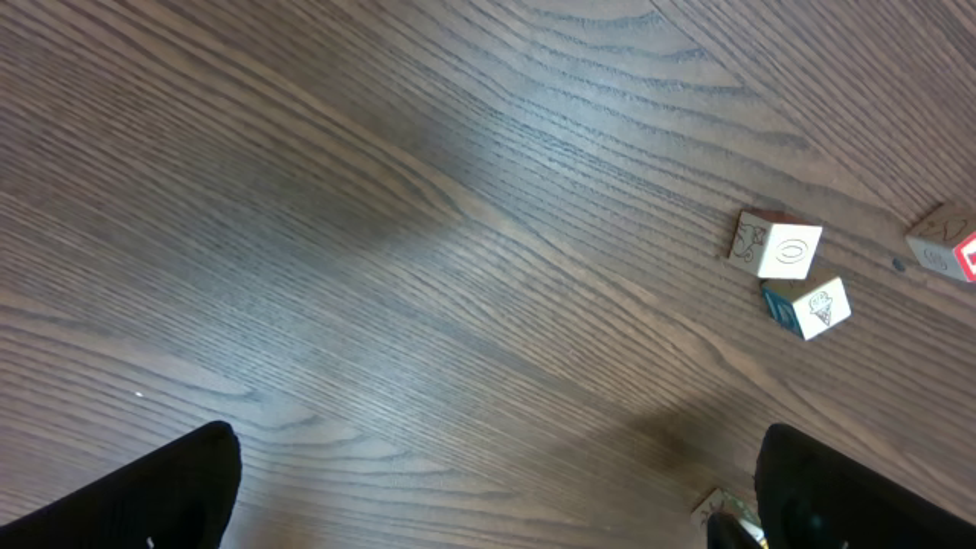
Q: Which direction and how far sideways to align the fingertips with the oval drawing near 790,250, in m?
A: Should be 0.161m to the right.
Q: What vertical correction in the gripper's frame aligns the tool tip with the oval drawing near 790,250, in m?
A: It's 0.032m down.
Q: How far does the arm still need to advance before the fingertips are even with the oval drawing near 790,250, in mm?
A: 172mm along the approach axis.
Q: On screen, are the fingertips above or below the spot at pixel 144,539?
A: In the frame, the fingertips are above the spot at pixel 144,539.
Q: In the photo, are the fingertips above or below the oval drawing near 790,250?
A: In the photo, the fingertips are below the oval drawing near 790,250.
